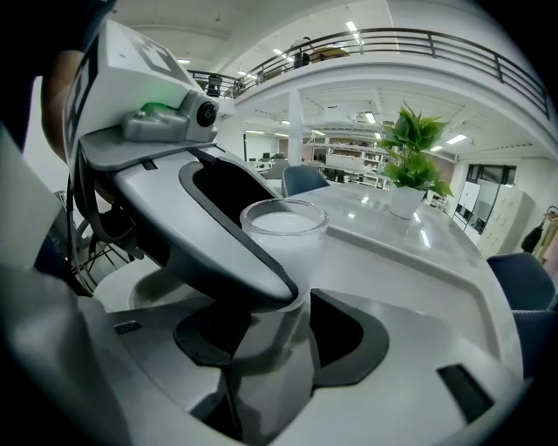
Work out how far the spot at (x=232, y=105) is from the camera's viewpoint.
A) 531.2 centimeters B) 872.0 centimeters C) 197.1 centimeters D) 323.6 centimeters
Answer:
D
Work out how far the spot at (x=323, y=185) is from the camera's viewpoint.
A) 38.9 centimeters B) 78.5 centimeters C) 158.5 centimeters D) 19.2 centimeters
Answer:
B
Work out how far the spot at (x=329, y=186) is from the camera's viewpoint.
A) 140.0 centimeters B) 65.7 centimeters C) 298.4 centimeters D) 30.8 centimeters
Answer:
B
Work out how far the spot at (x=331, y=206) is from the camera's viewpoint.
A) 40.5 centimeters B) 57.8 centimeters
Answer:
A
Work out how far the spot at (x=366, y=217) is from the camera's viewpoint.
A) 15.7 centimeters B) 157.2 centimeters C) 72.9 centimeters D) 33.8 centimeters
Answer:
D
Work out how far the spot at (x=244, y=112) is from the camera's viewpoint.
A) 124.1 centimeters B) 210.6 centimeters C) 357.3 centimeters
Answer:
C
